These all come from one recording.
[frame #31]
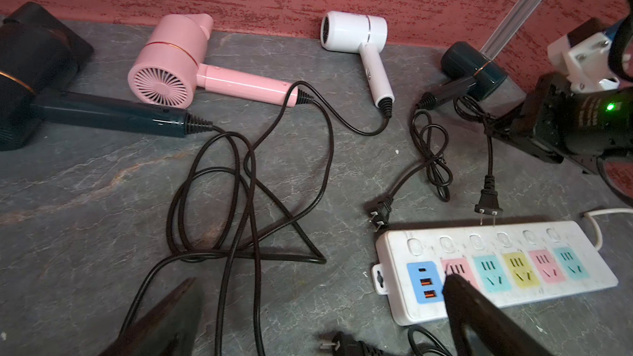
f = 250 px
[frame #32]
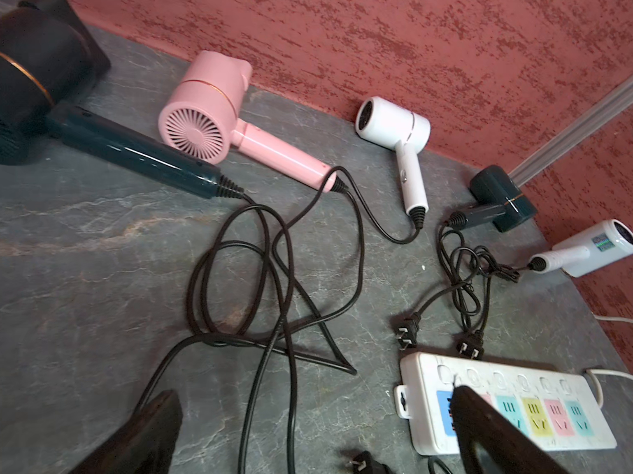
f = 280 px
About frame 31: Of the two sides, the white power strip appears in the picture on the right.
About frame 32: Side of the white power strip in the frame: right.
